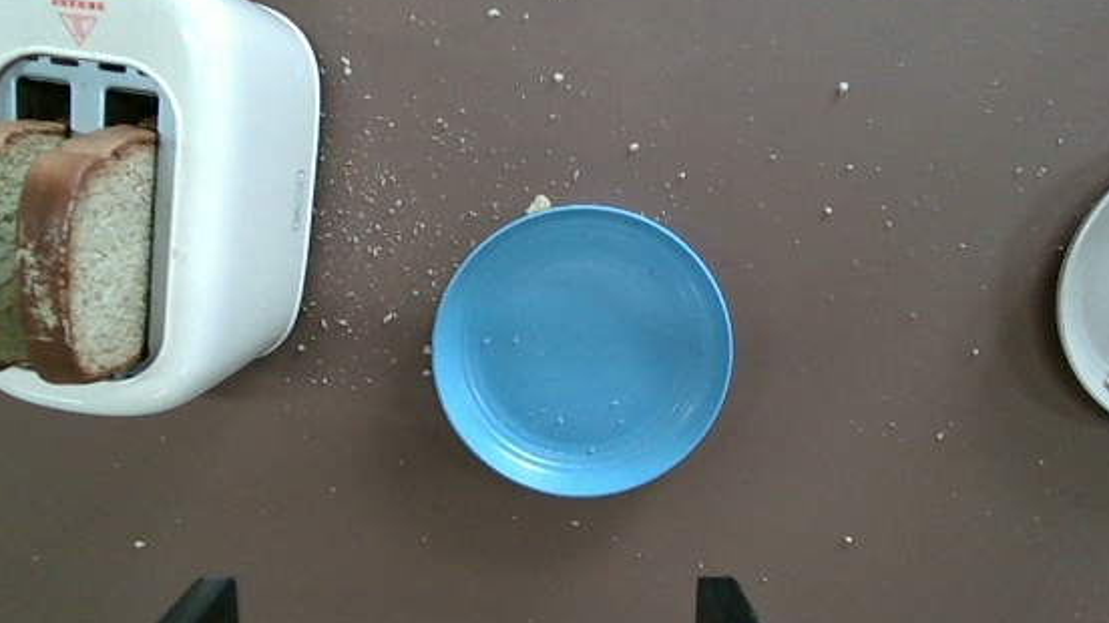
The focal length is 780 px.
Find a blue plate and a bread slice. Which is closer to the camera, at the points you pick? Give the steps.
Blue plate: at (581, 336), depth ≈ 53.0 cm
Bread slice: at (91, 191), depth ≈ 30.8 cm
Comparison: 30.8 < 53.0
Closer to the camera: bread slice
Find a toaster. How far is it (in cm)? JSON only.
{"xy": [95, 39], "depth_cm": 34.8}
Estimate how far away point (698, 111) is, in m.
0.507
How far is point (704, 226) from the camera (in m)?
0.520
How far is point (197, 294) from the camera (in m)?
0.374
